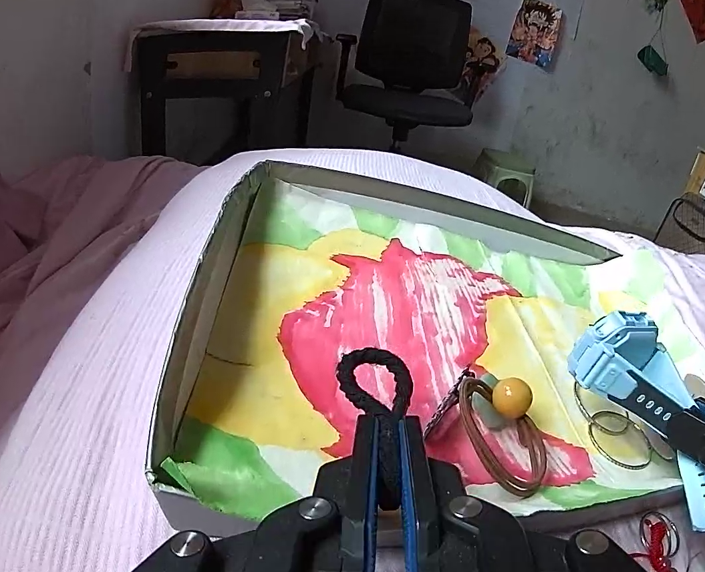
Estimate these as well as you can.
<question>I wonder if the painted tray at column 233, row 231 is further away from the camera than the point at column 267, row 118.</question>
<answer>No.</answer>
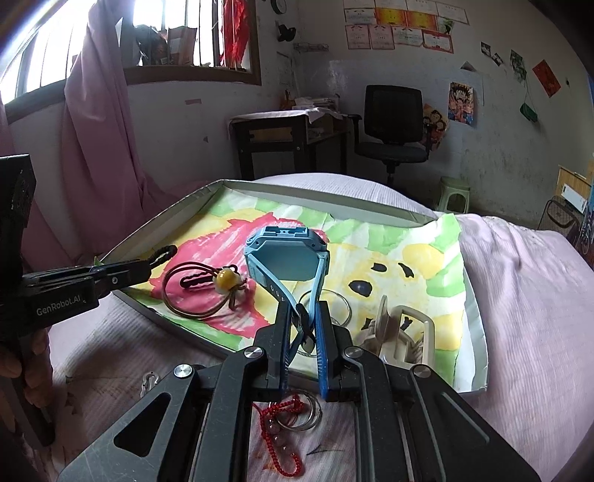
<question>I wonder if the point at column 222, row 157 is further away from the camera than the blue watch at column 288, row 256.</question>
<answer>Yes.</answer>
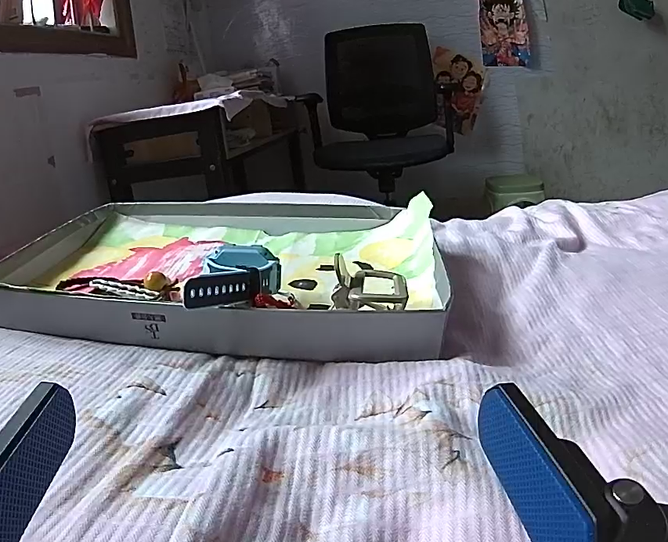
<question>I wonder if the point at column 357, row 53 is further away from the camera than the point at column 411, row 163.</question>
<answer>Yes.</answer>
